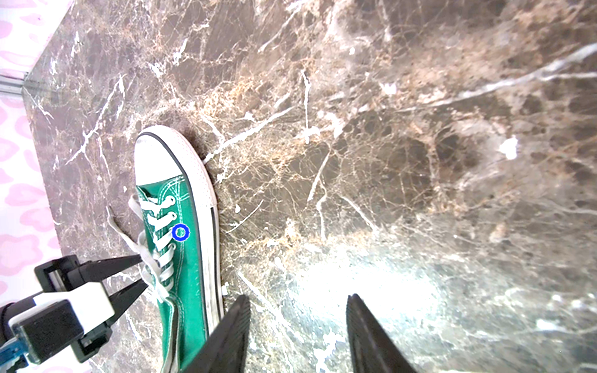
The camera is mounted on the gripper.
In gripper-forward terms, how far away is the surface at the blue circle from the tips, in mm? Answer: 122
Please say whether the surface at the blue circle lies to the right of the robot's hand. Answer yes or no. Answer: No
